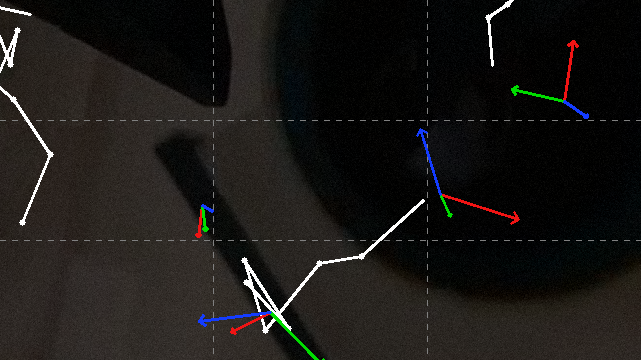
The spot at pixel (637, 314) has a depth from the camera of 22.7 cm.
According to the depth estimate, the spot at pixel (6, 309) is 40.1 cm from the camera.
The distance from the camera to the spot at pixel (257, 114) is 23.8 cm.
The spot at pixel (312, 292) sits 23.5 cm from the camera.
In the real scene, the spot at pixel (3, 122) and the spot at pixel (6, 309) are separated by 11.5 cm, point to point.
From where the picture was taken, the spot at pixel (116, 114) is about 39.2 cm away.
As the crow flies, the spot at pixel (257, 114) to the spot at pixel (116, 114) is 18.3 cm.
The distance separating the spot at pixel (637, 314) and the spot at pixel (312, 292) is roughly 12.1 cm.
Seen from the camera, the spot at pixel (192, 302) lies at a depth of 39.2 cm.
